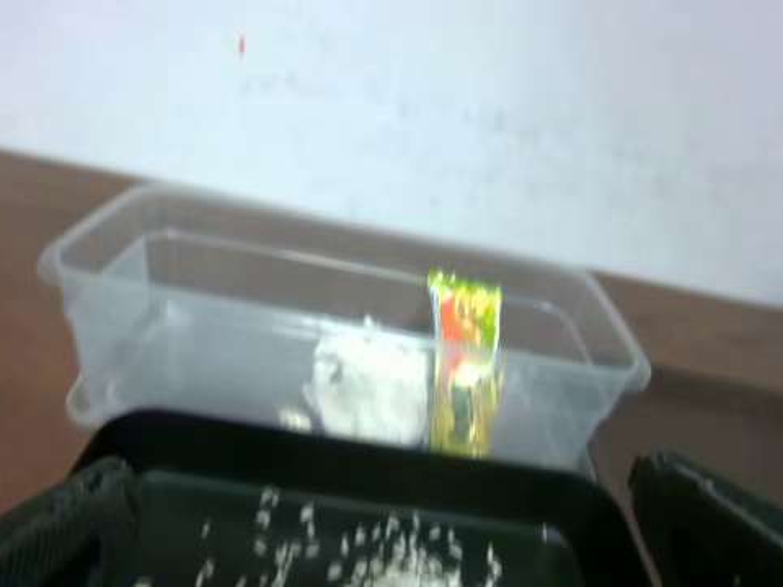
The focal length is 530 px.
Am I to the right of the black tray at (207, 463), meaning I should slide left? True or false?
Answer:
True.
The black tray at (207, 463) — how far ahead of the fingertips along the approach axis?
Answer:
14.6cm.
